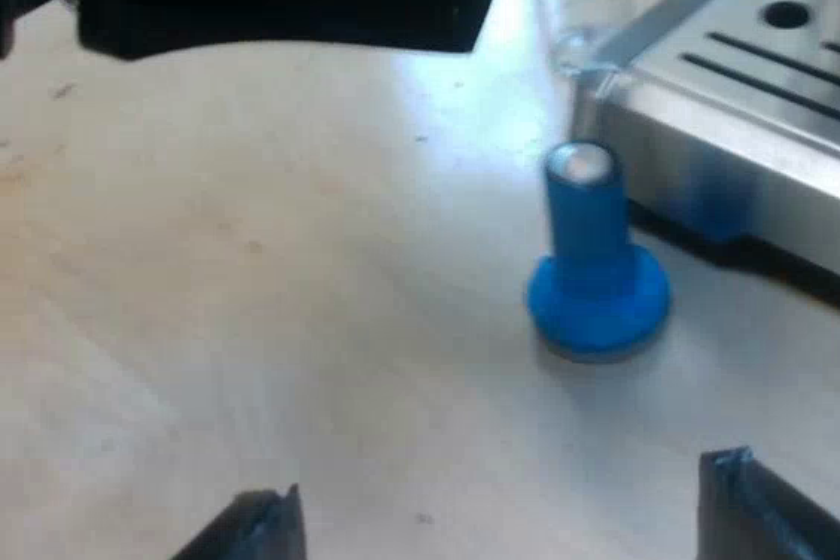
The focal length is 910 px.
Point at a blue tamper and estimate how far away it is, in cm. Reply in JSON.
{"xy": [596, 277], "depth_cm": 30.3}
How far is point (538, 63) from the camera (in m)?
0.440
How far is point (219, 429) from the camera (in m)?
0.326
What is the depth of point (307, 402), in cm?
32.7
